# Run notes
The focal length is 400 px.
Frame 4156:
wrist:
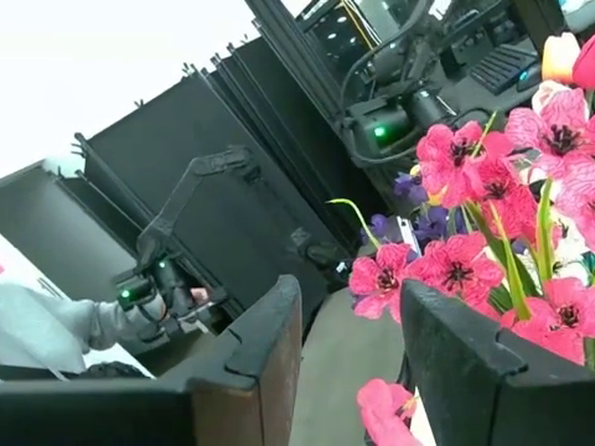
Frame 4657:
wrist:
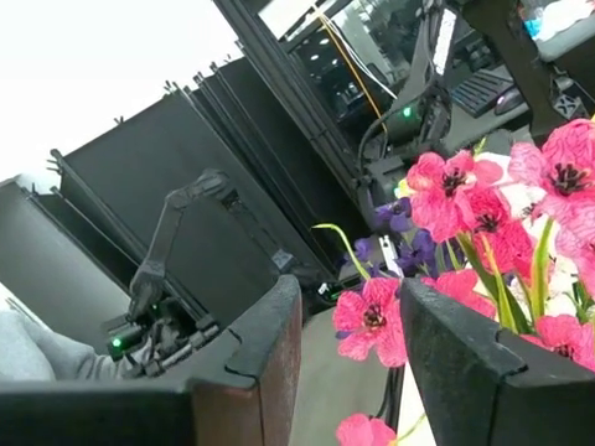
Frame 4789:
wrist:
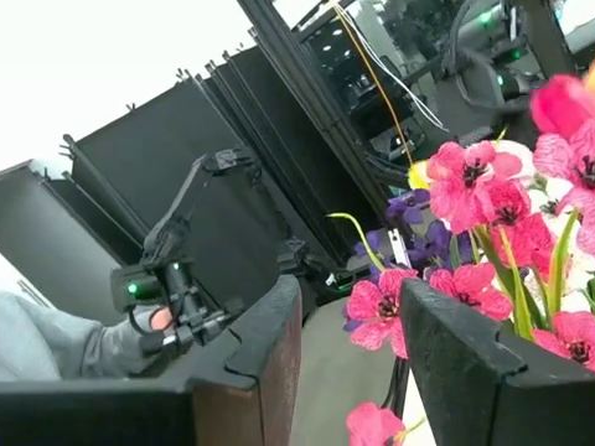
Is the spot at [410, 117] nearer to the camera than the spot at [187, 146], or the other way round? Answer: The spot at [187, 146].
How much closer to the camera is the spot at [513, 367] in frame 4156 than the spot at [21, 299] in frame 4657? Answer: 3.11 meters.
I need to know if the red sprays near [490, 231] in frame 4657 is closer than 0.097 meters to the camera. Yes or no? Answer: No.
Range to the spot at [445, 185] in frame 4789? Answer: Around 0.15 meters.
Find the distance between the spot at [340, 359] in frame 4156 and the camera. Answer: Around 2.26 meters.
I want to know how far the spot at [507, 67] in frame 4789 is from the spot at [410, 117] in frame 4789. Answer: Around 3.51 meters.
